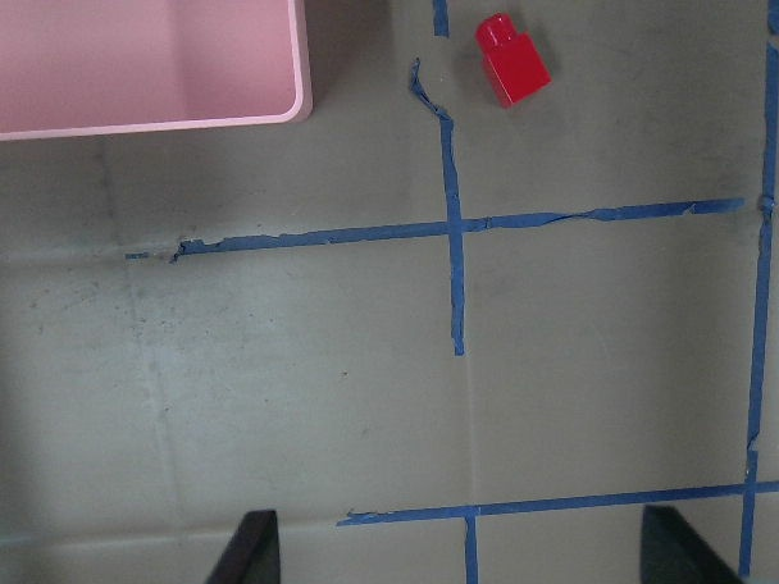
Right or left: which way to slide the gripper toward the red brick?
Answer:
Should be right.
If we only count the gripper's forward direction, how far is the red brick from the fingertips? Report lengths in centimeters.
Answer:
The red brick: 25.5 cm.
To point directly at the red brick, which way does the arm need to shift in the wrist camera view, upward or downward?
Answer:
Shift up, then it points at the red brick.
